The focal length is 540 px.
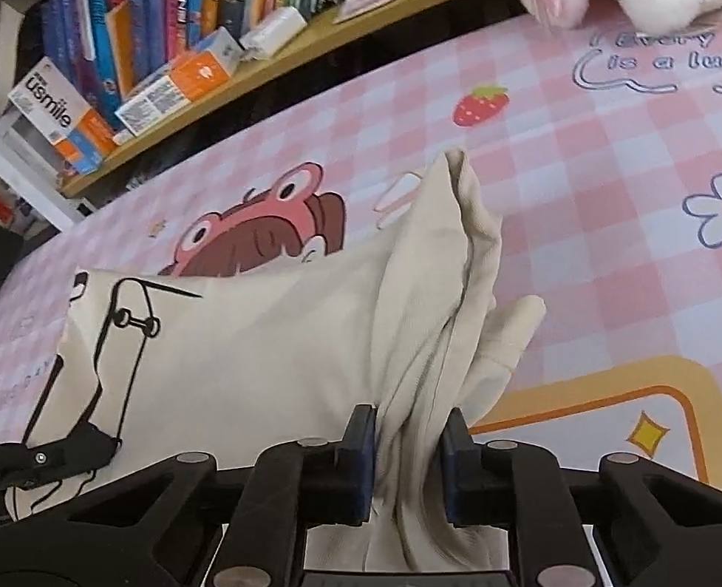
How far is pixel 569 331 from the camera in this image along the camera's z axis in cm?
20.6

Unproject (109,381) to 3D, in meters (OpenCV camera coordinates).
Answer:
(-0.117, 0.041, 0.234)

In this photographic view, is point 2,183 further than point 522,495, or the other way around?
point 2,183

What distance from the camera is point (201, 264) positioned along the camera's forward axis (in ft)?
1.29

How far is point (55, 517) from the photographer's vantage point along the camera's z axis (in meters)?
0.07

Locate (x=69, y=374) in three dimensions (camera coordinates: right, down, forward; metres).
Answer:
(-0.141, 0.039, 0.236)

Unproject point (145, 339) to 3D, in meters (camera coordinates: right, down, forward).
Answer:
(-0.098, 0.021, 0.235)

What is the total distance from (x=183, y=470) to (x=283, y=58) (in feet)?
1.49

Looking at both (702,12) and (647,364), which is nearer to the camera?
(647,364)

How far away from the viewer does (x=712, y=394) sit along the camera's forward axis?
0.16 metres

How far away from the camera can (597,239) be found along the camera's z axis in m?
0.22

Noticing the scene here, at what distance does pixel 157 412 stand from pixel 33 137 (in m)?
0.59

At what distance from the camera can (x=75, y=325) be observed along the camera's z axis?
24.6cm

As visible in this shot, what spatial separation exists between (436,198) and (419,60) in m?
0.28

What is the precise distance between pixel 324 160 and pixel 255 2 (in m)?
0.24

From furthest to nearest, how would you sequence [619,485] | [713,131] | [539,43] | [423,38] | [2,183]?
[2,183] > [423,38] > [539,43] > [713,131] > [619,485]

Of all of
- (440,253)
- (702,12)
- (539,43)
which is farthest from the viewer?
(539,43)

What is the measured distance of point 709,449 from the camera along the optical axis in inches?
5.88

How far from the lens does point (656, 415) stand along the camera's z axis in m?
0.17

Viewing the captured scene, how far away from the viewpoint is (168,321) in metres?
0.23

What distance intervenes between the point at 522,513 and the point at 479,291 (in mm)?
91

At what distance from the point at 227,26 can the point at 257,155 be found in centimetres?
18.6
